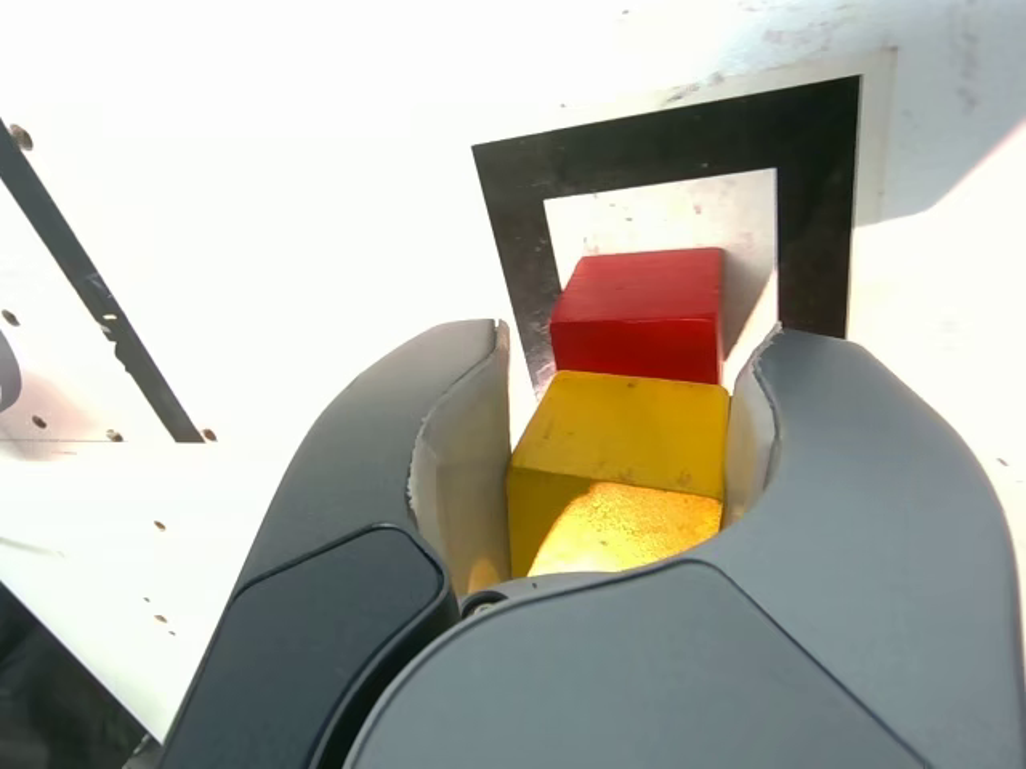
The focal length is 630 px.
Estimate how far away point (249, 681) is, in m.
0.06
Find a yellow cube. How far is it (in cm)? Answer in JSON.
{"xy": [646, 489], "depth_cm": 10.9}
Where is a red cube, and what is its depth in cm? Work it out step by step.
Location: (635, 313)
Endpoints: (554, 314), (719, 316)
Apparent size = √((719 - 554)² + (316 - 314)²) = 165 px
Physical size ≈ 3.9 cm
Distance from the camera = focal length · physical size / apparent size = 630 · 3.9 / 165 = 14.9 cm
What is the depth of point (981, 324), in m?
0.16
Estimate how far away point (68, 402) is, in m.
0.31
